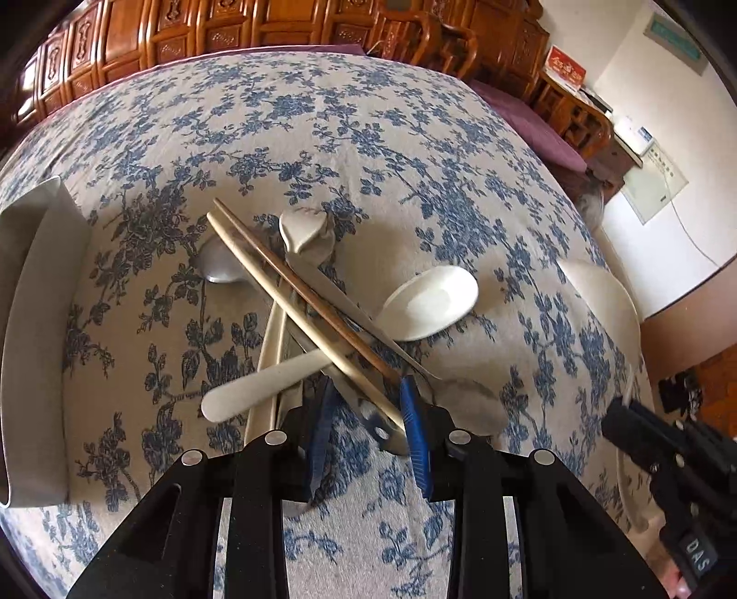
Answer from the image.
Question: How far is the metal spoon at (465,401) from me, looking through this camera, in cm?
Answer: 14.1cm

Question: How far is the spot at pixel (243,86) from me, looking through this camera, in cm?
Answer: 24.6cm

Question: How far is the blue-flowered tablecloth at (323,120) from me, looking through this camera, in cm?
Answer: 23.0cm

